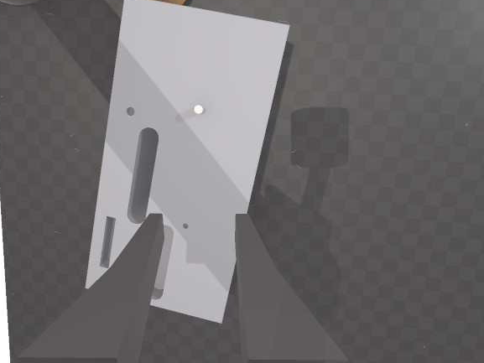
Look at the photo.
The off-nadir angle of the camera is 14 deg.
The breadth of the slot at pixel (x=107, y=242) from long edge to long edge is 0.7 centimetres.
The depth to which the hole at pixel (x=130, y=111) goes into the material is 0.4 centimetres.
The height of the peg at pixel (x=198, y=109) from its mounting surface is 0.8 centimetres.
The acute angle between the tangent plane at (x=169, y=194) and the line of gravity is 90 deg.
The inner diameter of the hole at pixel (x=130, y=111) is 0.6 centimetres.
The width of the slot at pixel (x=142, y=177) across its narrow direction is 1.4 centimetres.
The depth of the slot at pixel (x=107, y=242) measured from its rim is 1.4 centimetres.
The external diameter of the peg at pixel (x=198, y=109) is 0.6 centimetres.
